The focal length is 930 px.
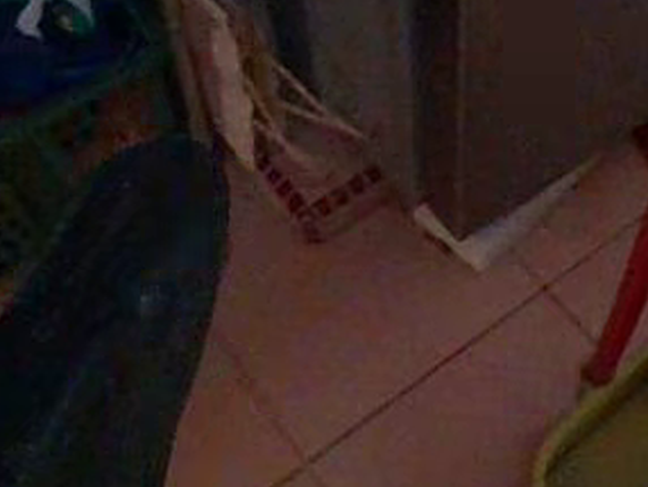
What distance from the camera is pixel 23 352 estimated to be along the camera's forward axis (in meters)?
0.070

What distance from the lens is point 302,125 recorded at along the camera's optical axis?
0.880m

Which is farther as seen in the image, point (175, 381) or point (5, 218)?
point (5, 218)

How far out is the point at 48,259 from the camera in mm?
80

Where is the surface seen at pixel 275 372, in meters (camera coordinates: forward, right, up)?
(0.857, -0.043, -0.117)

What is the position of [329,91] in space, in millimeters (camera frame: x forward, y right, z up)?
(816, 6, 134)

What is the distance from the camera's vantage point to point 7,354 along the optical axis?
0.070 meters

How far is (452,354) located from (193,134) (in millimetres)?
315

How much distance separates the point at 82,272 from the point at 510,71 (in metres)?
0.566

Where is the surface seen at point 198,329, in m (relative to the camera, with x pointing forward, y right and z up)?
(0.090, -0.012, -0.008)

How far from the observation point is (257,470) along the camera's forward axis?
822 mm

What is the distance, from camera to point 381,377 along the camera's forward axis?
2.776ft

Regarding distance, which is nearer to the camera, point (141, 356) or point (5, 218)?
point (141, 356)

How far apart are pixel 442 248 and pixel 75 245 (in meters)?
0.822

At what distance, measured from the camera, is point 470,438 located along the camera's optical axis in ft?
2.671

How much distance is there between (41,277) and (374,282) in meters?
0.811

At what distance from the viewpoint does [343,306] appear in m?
0.877

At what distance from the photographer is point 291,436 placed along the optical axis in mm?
832

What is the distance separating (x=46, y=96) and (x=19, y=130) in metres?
0.031

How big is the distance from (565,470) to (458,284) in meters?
0.200
